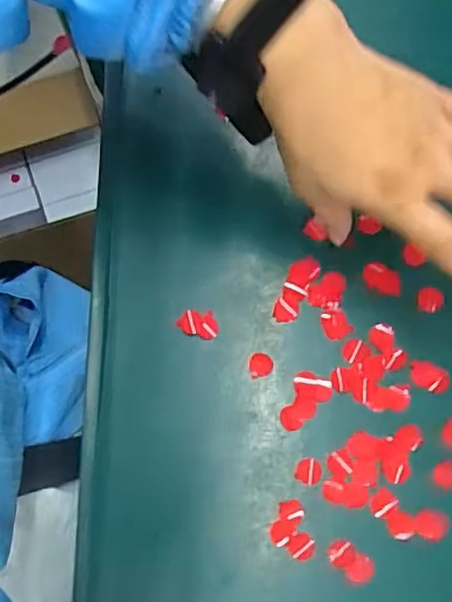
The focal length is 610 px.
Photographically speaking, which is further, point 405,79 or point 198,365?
point 198,365

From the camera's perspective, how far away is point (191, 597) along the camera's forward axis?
0.357 meters

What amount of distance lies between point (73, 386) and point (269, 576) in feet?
0.684

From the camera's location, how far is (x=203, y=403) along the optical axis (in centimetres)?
38.9

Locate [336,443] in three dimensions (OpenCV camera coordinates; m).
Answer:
(0.067, 0.089, 0.380)

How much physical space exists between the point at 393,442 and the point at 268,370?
8.9 centimetres

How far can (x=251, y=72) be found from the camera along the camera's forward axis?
1.051 feet

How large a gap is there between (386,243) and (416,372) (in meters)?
0.087

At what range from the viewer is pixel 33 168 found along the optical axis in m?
1.044

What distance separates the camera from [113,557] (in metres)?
0.363

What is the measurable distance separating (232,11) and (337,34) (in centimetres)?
5.4

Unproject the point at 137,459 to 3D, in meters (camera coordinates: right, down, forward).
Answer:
(-0.056, 0.100, 0.379)

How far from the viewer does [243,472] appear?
1.232ft

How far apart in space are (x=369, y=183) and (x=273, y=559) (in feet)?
0.735

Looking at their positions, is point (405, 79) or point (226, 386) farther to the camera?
point (226, 386)

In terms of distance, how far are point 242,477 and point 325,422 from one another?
0.063 metres

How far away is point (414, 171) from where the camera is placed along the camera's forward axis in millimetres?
331

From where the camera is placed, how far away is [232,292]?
408mm

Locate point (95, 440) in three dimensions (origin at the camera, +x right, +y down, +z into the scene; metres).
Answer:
(-0.084, 0.090, 0.383)

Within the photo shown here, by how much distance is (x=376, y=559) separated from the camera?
0.361 meters
